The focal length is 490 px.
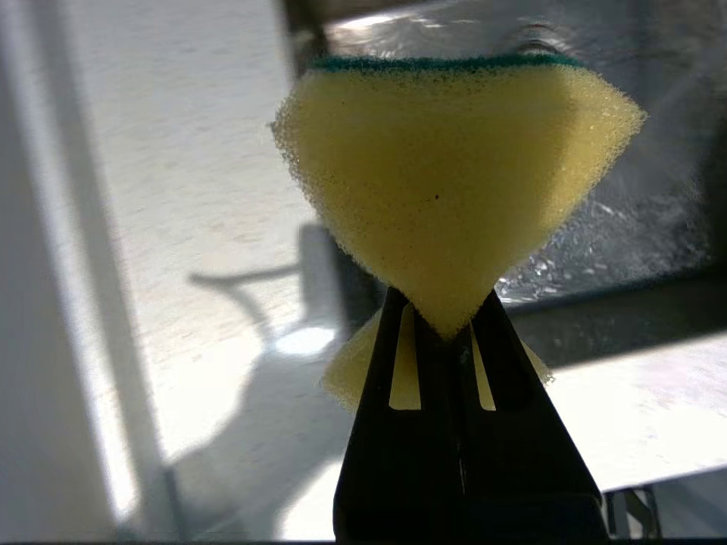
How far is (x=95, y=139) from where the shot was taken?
368 mm

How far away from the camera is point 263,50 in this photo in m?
0.36

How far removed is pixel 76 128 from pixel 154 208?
7.3 cm

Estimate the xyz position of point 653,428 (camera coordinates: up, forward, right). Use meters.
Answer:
(-0.117, 0.353, 0.218)

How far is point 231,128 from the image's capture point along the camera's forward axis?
1.203ft

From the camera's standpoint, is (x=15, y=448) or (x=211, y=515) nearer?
(x=15, y=448)

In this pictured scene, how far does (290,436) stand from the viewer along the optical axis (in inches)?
14.83

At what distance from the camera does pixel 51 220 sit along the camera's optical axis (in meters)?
0.33

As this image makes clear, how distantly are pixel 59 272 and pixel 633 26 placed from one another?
0.63m

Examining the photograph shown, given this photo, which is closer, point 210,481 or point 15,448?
point 15,448

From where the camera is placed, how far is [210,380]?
376mm

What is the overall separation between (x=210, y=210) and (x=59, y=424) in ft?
0.55

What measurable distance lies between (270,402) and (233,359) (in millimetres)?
43

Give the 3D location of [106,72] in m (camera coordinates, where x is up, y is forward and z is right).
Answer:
(0.144, 0.366, -0.184)

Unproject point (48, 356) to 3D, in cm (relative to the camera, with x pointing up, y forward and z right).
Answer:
(-5.1, 30.6, -18.9)

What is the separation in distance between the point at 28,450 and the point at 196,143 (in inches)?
8.66

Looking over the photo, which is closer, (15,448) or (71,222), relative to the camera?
(15,448)

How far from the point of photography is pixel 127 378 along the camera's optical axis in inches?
14.00

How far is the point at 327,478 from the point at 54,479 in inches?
6.91

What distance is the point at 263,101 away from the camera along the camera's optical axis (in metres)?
0.36

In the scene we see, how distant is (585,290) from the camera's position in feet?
1.85
